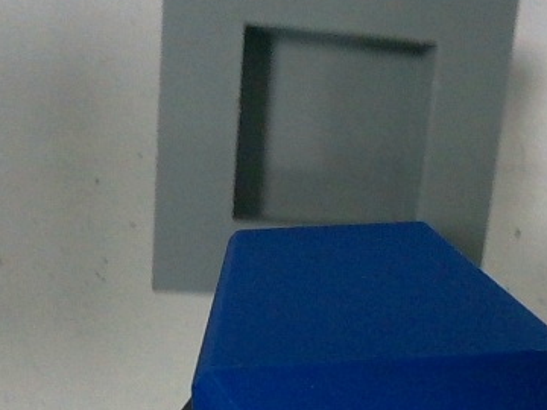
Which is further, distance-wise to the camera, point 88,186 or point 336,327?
point 88,186

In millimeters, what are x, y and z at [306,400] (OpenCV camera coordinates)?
(4, 22, 66)

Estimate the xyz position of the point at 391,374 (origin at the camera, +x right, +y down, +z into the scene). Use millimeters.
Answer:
(13, 19, 67)

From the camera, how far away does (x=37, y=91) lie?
223 millimetres

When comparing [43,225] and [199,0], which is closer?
[199,0]

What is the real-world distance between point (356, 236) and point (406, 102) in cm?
6.1

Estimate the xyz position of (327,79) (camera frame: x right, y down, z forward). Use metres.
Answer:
(0.015, -0.035, 0.172)

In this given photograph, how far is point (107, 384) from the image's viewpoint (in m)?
0.242

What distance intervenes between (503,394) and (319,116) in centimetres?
11.7

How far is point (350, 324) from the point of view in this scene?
79 millimetres

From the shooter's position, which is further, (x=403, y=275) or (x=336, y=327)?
(x=403, y=275)

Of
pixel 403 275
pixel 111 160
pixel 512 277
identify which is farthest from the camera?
pixel 512 277

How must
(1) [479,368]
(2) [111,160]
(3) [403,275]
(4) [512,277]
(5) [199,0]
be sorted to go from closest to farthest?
1. (1) [479,368]
2. (3) [403,275]
3. (5) [199,0]
4. (2) [111,160]
5. (4) [512,277]

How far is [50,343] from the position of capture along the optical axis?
0.237 m

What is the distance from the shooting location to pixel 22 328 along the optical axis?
0.769 feet

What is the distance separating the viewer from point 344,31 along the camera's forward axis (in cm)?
15.7

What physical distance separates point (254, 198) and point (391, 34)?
0.183ft

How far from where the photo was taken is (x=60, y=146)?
0.740ft

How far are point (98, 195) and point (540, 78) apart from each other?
17.8 centimetres

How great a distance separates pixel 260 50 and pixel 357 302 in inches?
3.85

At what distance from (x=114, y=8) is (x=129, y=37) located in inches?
0.43

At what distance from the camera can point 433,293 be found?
9.0 cm

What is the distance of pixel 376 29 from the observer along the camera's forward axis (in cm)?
15.7
